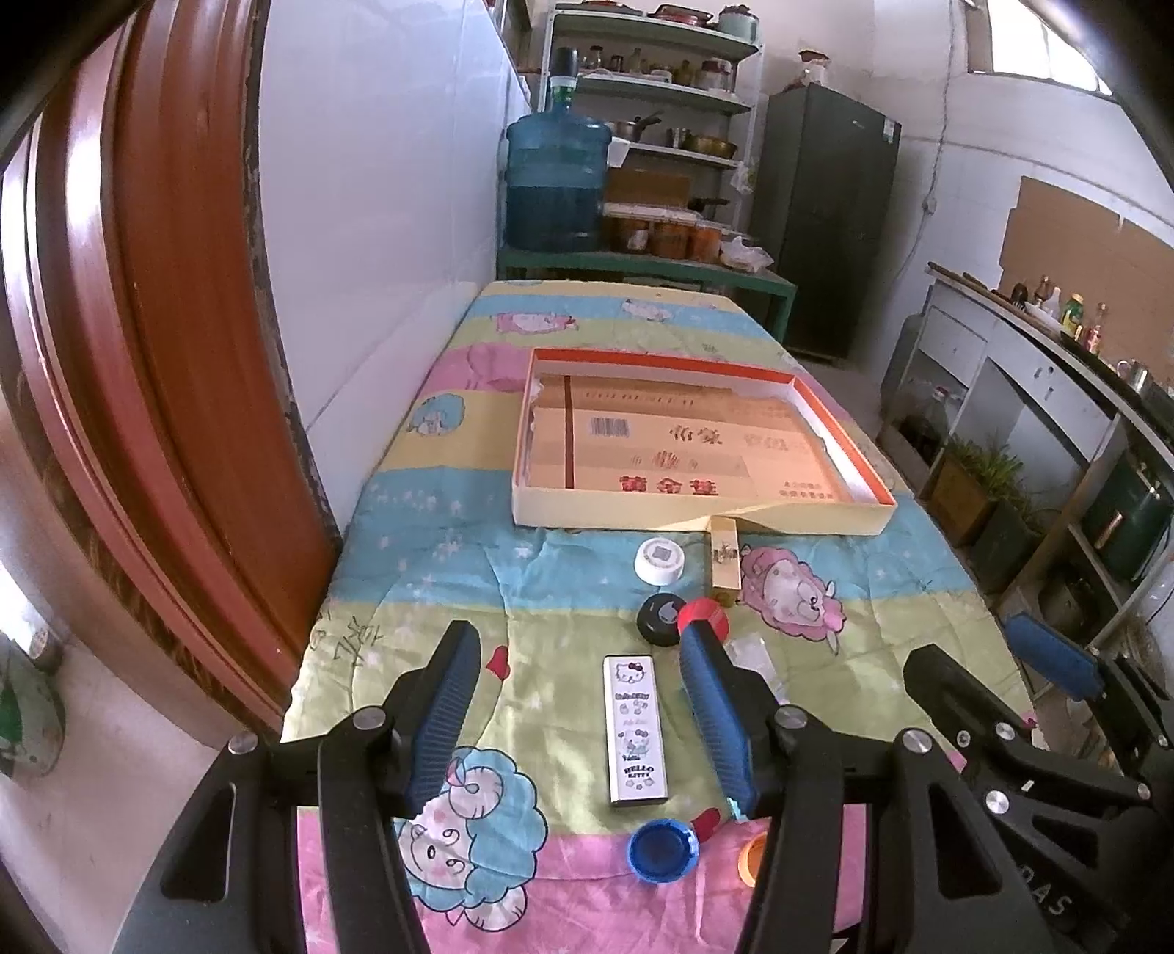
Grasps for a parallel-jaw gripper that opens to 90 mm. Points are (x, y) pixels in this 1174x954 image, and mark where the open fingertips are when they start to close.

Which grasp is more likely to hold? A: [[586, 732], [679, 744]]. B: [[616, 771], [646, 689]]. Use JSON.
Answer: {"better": "A", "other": "too_narrow"}

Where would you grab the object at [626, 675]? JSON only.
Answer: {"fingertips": [[583, 729], [679, 727]]}

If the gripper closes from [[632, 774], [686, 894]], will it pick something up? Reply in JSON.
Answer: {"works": false, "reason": "blocked"}

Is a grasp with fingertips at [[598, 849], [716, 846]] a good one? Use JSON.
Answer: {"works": true}

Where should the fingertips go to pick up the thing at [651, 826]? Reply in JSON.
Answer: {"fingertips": [[608, 896], [706, 809]]}

